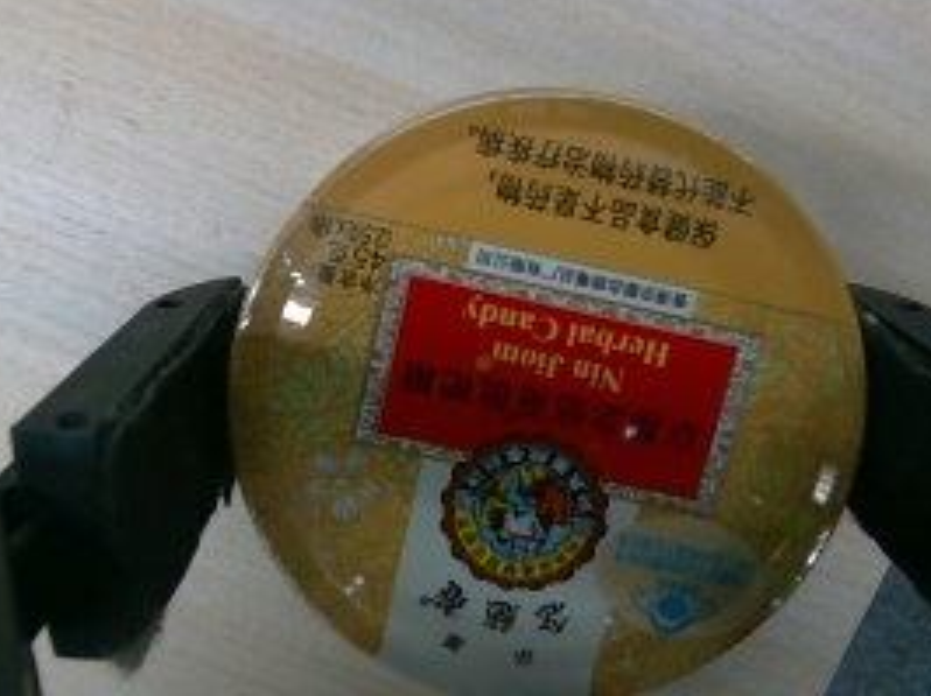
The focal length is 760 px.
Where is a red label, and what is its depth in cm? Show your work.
Location: (509, 365)
Endpoints: (393, 353), (714, 423)
Apparent span = √((714 - 393)² + (423 - 353)²) = 329 px
True span ≈ 3.1 cm
Distance = focal length × true span / apparent span = 760 × 3.1 / 329 = 7.2 cm
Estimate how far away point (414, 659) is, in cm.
7.5
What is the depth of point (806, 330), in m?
0.07
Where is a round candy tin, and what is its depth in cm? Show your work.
Location: (547, 389)
Endpoints: (232, 391), (862, 391)
Apparent span = 862 - 232 = 630 px
True span ≈ 6.1 cm
Distance = focal length × true span / apparent span = 760 × 6.1 / 630 = 7.4 cm
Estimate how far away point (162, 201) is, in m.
0.10
